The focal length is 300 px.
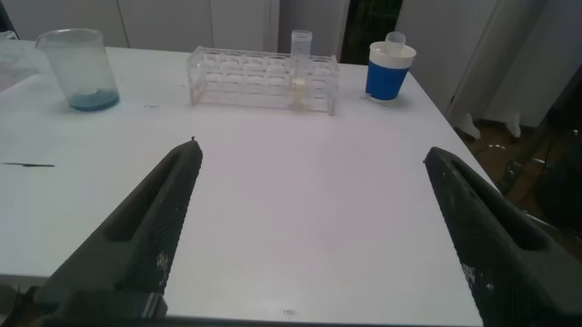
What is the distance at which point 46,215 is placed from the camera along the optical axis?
0.302m

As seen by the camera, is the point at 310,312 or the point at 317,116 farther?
the point at 317,116

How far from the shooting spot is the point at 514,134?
177.0cm

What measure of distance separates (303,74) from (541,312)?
44.9 centimetres

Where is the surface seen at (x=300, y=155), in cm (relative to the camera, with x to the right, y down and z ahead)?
(1.6, -1.5, 40.2)

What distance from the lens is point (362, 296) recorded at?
0.847 ft

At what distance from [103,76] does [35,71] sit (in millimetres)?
224

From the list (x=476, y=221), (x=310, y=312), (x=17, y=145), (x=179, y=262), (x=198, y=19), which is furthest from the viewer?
(x=198, y=19)

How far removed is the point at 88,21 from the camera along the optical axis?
4.193ft

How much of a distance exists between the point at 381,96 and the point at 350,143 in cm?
15.7

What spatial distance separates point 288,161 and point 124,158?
21.1cm

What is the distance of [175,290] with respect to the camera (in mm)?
252

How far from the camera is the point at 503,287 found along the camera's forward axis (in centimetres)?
7.4

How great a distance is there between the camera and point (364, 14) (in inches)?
105.46

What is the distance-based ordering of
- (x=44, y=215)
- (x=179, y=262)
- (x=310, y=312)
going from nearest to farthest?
1. (x=310, y=312)
2. (x=179, y=262)
3. (x=44, y=215)

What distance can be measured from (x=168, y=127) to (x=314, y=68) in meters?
0.251

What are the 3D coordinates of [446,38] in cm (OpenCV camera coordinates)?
(76.5, -62.4, 142.3)

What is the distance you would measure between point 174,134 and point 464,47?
1.516 meters

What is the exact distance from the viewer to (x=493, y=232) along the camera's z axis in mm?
79

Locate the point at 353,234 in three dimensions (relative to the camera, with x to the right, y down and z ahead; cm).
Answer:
(6.7, 7.1, 30.7)

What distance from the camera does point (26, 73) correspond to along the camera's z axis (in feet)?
1.741

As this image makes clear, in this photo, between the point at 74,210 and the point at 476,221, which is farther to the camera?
the point at 74,210

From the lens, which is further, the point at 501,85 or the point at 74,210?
the point at 501,85
